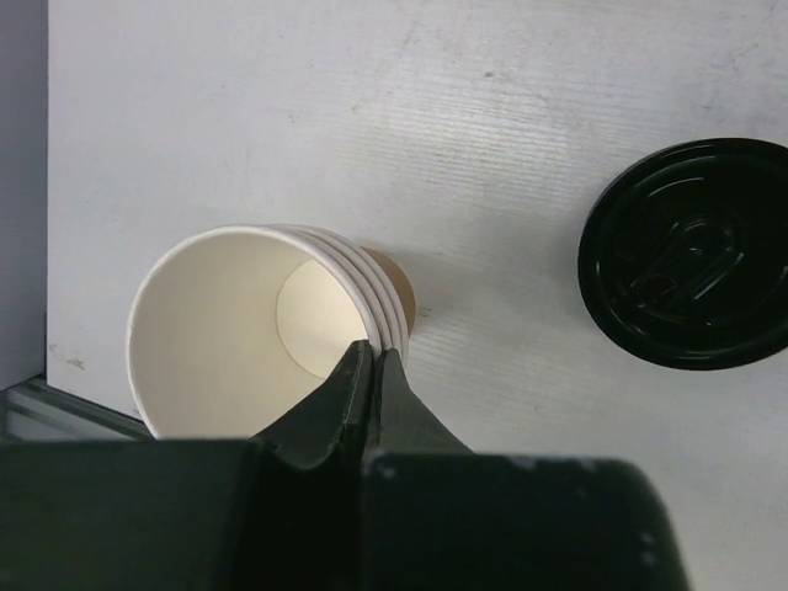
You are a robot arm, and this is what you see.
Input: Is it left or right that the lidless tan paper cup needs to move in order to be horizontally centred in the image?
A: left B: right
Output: B
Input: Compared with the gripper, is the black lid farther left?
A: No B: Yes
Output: A
